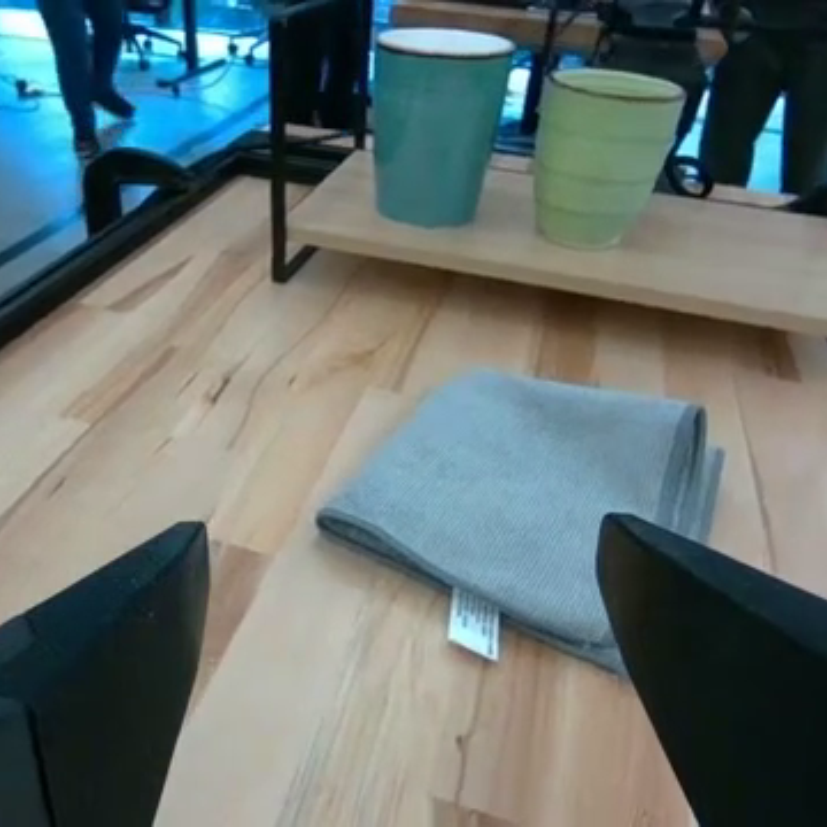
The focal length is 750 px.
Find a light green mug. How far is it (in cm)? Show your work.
Location: (612, 111)
Endpoints: (590, 246), (618, 72)
Size in pixels = √((618 - 590)² + (246 - 72)²) = 176 px
Real size ≈ 11.5 cm
Distance from the camera = focal length × real size / size in pixels = 750 × 11.5 / 176 = 49.0 cm
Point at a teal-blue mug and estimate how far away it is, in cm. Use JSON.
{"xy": [444, 67], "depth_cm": 46.3}
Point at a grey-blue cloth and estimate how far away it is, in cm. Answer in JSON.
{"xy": [485, 492], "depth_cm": 35.7}
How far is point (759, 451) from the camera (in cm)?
41.8
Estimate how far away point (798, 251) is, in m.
0.544
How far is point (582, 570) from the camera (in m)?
0.319
